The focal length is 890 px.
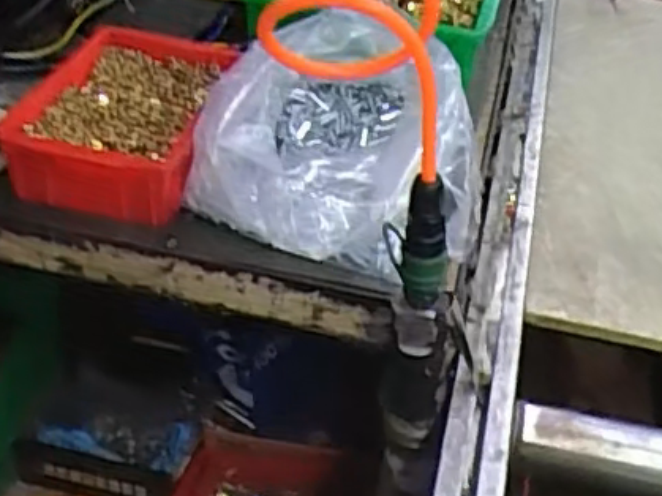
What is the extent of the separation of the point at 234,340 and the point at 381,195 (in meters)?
0.38

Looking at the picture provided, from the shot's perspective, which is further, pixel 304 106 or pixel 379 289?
pixel 304 106

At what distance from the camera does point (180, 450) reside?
93.2 centimetres

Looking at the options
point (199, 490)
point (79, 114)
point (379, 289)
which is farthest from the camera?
point (199, 490)

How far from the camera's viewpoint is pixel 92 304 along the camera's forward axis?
3.238 feet

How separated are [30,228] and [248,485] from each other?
0.39m

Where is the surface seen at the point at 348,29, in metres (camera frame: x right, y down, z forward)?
(0.015, -0.181, 0.737)

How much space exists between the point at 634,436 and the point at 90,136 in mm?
452

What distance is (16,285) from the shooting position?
997mm

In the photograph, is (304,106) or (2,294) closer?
(304,106)

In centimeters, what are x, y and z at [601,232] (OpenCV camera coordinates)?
(22.4, -1.2, 72.4)

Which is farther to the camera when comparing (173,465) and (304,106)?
(173,465)

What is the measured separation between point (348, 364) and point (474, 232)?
1.057 feet

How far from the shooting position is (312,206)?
0.65m

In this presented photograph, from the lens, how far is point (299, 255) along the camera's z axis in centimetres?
64.2

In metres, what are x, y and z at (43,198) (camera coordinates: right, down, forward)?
(-0.210, -0.037, 0.672)

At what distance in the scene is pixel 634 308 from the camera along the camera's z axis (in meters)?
0.66

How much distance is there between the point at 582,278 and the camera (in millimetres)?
682

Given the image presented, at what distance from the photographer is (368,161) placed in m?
0.68

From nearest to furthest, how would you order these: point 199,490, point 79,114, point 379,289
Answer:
point 379,289
point 79,114
point 199,490

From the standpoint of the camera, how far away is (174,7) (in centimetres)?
97.0

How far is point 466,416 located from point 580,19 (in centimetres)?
65.6

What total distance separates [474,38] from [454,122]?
0.14 meters
